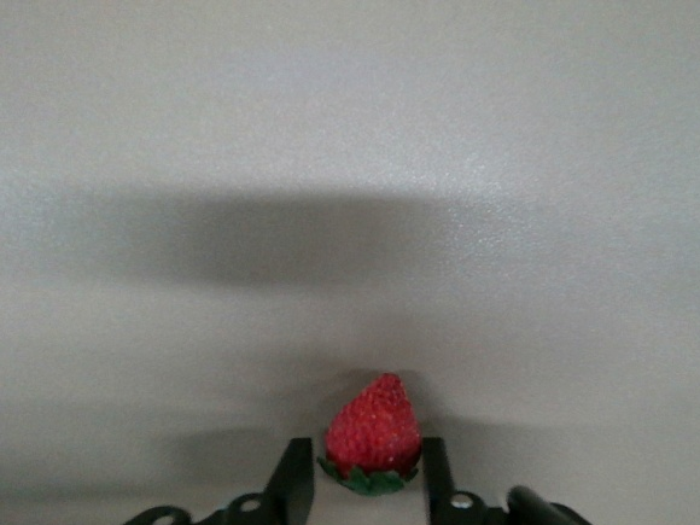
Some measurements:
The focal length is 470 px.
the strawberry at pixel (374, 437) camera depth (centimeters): 14.3
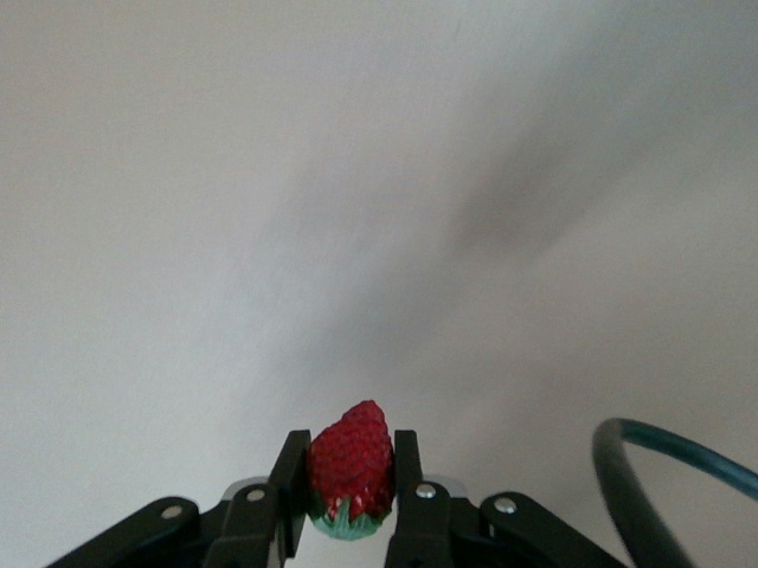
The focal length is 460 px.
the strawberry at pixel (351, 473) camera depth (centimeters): 13.2
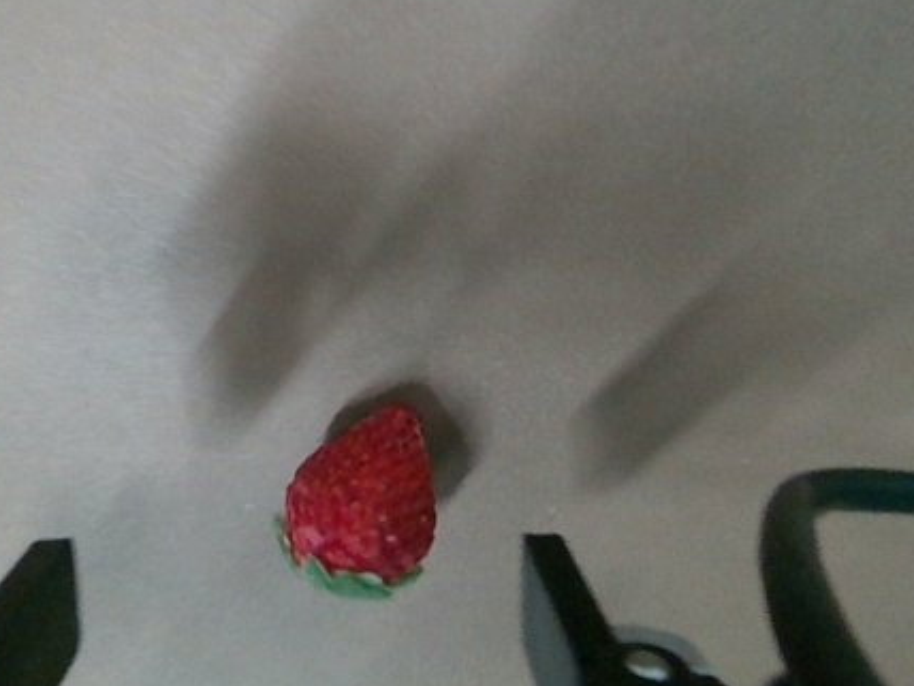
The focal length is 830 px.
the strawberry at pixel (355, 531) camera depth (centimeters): 15.6
